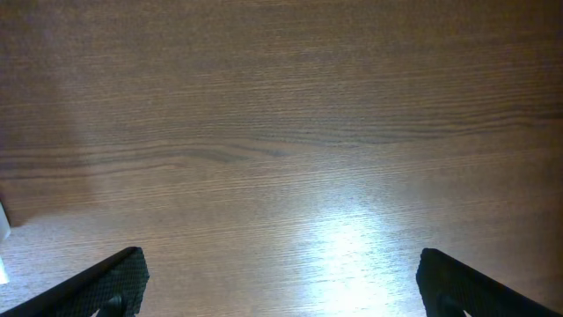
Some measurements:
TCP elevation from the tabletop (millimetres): 191
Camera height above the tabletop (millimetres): 273
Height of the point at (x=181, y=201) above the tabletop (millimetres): 0
